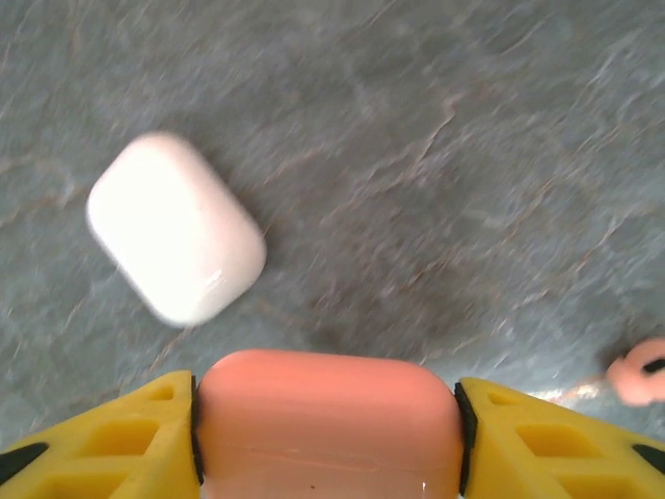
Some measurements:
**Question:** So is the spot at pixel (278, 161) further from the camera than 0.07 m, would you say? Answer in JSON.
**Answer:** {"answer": true}

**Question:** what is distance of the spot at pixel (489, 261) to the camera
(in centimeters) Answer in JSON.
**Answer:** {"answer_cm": 12.6}

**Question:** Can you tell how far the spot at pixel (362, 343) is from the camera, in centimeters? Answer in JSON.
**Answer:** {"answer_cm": 13.7}

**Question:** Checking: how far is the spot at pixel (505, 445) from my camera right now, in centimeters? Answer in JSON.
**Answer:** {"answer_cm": 6.6}

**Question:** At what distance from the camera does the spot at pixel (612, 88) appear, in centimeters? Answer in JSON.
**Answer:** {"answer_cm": 11.4}

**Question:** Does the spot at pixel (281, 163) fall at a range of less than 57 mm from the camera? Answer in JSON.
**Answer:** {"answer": false}

